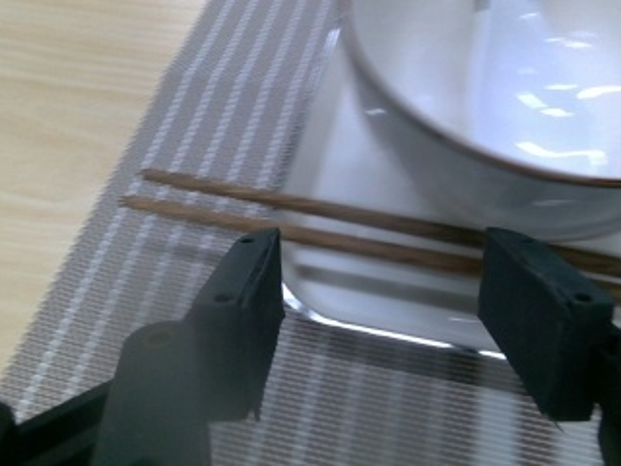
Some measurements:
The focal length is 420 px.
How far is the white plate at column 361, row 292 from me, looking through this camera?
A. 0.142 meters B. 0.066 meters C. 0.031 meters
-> A
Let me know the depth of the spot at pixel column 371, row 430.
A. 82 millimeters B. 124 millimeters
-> B
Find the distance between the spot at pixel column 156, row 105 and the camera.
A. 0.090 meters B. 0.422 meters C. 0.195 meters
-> C
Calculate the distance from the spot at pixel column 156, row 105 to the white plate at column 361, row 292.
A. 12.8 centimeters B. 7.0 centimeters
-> A
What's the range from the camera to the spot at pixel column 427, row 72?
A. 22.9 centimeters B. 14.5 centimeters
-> B
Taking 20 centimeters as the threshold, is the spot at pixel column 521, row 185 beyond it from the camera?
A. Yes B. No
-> B
